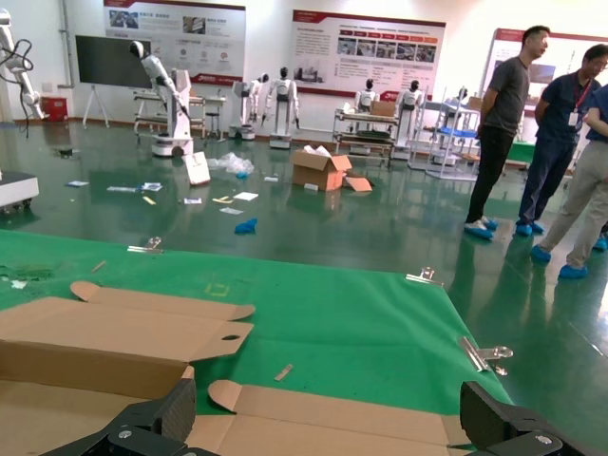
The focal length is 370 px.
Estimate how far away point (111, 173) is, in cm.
425.4
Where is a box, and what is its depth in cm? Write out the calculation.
Pixel: (324, 171)
Edges: (293, 168), (343, 174)
Apparent size = √((343 - 293)² + (174 - 168)²) = 50 px
Real size ≈ 60.5 cm
Distance from the camera = focal length · real size / apparent size = 370 · 60.5 / 50 = 447.7 cm
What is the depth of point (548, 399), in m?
1.538
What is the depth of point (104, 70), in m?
6.291
